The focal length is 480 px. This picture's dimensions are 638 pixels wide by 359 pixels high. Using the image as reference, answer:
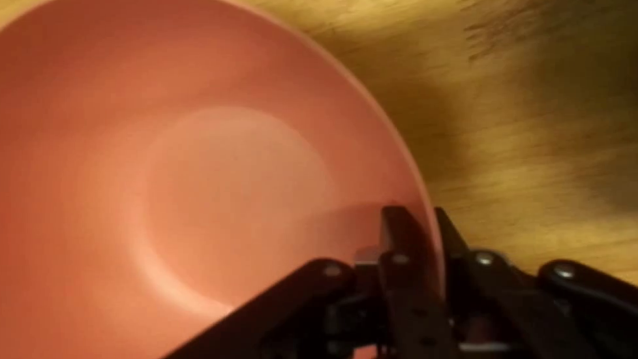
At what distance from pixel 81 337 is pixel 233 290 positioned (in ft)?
0.216

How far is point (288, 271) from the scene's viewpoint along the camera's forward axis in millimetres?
214

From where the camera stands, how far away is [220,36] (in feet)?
0.534

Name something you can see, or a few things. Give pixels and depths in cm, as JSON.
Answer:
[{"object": "pink bowl", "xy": [232, 166], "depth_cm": 20.6}]

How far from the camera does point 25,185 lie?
0.626ft

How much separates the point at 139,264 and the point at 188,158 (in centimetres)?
5.7

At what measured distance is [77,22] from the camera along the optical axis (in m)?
0.150

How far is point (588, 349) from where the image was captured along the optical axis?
0.279 ft

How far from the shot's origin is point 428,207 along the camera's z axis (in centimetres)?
13.8

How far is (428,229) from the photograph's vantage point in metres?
0.141

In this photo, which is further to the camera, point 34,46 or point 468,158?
point 468,158

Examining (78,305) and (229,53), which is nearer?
(229,53)

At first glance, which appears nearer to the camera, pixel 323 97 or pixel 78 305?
pixel 323 97

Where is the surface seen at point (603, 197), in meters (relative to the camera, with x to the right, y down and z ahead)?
(0.106, 0.007, 0.177)

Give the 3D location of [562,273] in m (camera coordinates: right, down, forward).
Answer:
(0.060, 0.023, 0.117)

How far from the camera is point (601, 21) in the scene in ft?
0.532

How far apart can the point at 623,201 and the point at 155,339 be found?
0.662 feet
